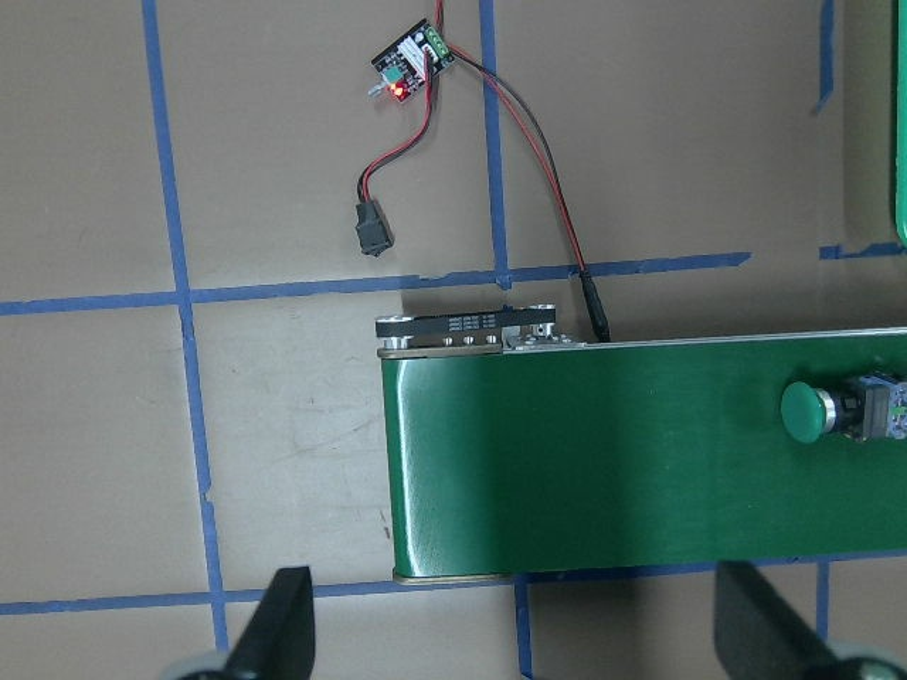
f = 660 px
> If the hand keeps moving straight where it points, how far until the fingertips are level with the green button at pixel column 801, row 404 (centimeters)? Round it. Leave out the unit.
26
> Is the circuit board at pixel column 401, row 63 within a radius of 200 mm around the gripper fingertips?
no
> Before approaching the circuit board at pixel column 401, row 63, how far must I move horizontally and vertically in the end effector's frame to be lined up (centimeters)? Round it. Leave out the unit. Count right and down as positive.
-5, -22
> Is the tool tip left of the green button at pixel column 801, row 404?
yes
